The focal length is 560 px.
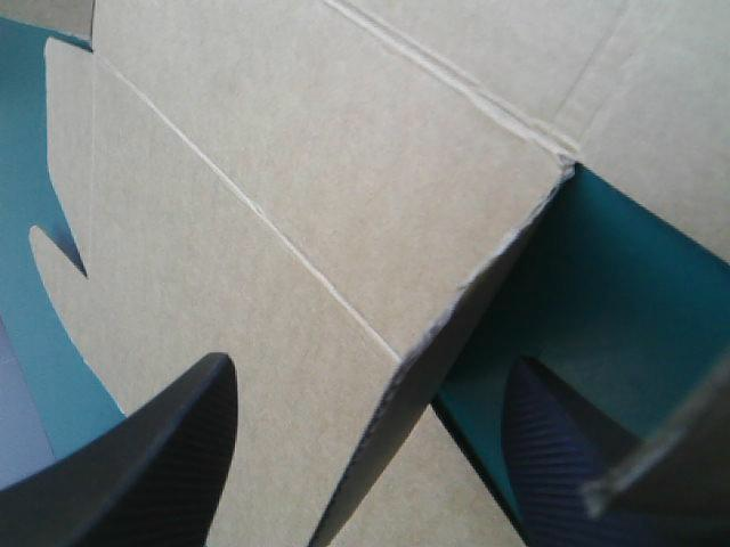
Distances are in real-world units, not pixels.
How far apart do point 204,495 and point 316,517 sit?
0.188m

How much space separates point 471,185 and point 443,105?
0.083ft

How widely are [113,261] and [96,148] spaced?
76 mm

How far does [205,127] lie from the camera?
0.265 m

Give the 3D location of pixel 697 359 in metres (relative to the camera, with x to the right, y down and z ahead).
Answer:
(0.078, 0.026, 0.133)

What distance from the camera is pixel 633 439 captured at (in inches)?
3.45

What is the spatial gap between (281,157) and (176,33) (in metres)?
0.089

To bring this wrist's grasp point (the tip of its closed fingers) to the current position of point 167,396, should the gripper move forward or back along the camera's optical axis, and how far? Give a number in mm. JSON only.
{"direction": "back", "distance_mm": 25}

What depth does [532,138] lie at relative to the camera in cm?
15.0

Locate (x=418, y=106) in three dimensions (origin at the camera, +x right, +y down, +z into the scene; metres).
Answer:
(0.017, -0.043, 0.174)

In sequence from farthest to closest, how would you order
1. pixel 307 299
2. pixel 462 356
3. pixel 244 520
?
pixel 244 520 → pixel 307 299 → pixel 462 356

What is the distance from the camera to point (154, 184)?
315mm

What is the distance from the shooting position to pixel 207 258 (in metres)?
0.292

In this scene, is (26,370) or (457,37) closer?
(457,37)

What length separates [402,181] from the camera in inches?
7.32

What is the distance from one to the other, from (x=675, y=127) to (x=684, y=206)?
0.058 ft

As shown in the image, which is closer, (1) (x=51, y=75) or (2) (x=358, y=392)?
(2) (x=358, y=392)

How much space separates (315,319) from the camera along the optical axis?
0.238 meters

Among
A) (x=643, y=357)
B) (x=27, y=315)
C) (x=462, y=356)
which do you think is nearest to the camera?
(x=643, y=357)

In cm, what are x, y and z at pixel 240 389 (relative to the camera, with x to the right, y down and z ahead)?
(-6.5, 7.5, 29.8)

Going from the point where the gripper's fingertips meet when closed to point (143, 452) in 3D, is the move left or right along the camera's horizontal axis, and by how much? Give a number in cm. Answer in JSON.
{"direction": "left", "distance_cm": 3.2}

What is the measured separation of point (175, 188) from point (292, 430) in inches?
5.47

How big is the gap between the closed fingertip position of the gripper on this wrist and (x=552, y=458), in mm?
41

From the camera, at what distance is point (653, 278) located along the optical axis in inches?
5.38

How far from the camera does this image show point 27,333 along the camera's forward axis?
1.998ft

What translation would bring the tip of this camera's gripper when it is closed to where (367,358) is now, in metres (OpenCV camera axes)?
(0.000, 0.011, 0.096)

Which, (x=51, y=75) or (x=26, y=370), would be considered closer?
(x=51, y=75)
